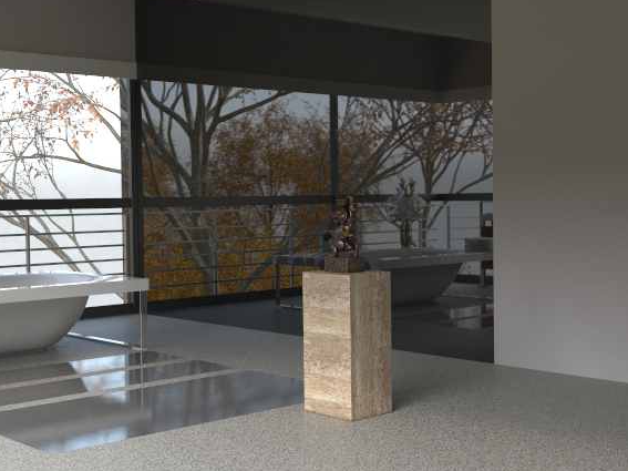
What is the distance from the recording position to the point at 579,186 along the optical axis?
5771 mm

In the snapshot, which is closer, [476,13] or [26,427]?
[26,427]

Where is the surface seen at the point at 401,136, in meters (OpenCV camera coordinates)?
(0.60, -0.67, 6.74)

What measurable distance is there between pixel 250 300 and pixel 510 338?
8.20ft

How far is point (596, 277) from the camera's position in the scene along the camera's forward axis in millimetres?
5716

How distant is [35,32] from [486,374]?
16.1 ft

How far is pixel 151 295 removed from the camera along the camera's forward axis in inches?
354

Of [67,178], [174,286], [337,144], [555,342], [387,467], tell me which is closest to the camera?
[387,467]

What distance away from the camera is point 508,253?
20.2 ft

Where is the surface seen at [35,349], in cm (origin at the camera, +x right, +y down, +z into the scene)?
(-196, 80, 686)

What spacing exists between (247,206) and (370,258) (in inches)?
55.1

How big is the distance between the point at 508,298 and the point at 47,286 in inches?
117

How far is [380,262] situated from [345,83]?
132 centimetres

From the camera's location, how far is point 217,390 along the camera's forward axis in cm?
545

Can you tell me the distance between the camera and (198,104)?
329 inches

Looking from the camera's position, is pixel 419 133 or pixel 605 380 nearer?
pixel 605 380

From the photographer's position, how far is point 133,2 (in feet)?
29.6

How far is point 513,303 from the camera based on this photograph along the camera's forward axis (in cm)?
613

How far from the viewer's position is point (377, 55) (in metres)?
6.87

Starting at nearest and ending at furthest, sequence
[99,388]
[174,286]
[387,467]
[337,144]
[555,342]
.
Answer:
1. [387,467]
2. [99,388]
3. [555,342]
4. [337,144]
5. [174,286]

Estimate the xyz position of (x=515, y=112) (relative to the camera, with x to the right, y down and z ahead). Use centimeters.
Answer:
(123, -75, 607)

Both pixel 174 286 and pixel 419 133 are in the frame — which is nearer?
pixel 419 133

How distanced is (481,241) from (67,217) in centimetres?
554
